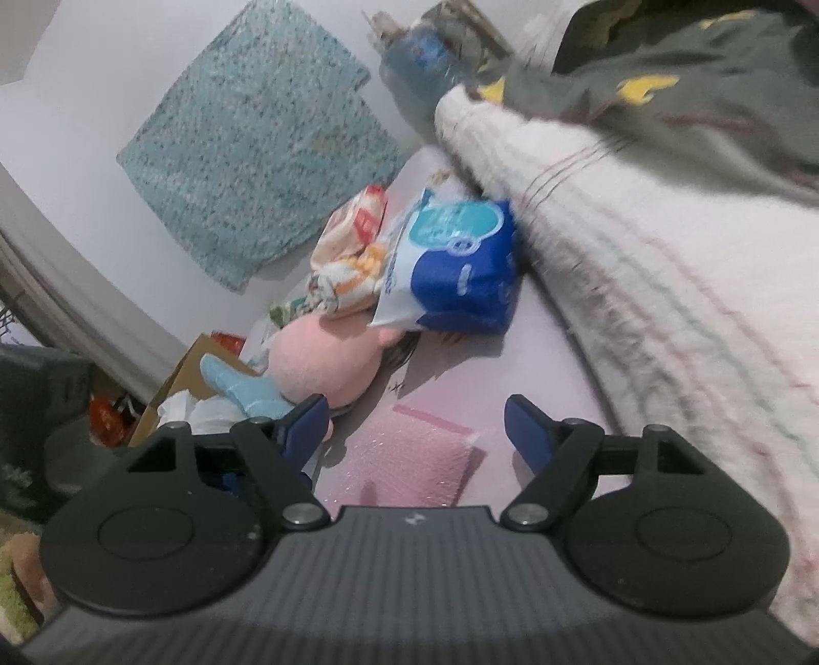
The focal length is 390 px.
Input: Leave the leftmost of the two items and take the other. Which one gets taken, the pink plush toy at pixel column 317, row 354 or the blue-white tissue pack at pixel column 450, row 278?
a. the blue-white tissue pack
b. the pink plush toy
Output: a
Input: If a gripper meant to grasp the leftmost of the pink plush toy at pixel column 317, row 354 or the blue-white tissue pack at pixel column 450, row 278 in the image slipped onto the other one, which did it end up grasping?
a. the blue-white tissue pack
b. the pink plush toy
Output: a
